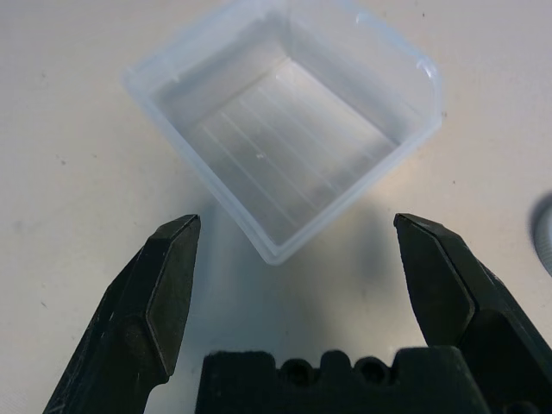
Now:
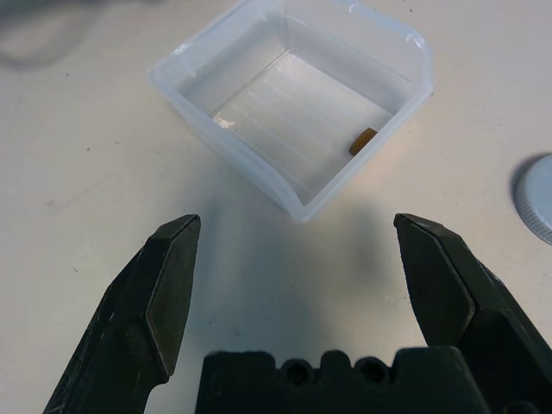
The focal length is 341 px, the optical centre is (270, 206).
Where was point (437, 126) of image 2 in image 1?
[443, 162]
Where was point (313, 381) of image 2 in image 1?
on the gripper
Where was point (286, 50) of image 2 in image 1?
[287, 57]
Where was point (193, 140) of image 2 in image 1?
[173, 148]
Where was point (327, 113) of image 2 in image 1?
[323, 133]
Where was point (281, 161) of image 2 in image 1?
[266, 184]
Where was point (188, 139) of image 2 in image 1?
[167, 146]
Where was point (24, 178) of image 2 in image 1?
out of view
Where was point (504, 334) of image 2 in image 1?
on the gripper
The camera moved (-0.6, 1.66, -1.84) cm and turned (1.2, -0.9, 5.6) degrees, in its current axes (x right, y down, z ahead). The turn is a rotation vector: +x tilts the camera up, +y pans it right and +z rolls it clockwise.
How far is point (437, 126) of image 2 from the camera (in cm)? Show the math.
Match in image 1: (443, 162)
Lens distortion: small
Corrected for the turn = (443, 162) rotated by (-1.2, 0.9, -5.6) degrees = (444, 152)
Disparity in y = 152 - 126 = 26 px
Pixels from centre = 152 - 206 = -54 px
Depth = (focal length * move down - pixels from centre * move ahead) / disparity = (341 * 1.66 - (-54) * (-1.84)) / 26 = (566.06 - 99.36) / 26 = 466.7 / 26 = 17.9 cm
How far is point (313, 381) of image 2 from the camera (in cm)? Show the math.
Match in image 1: it moves with the camera, so can't triangulate
Depth by eye ≈ 6.1 cm
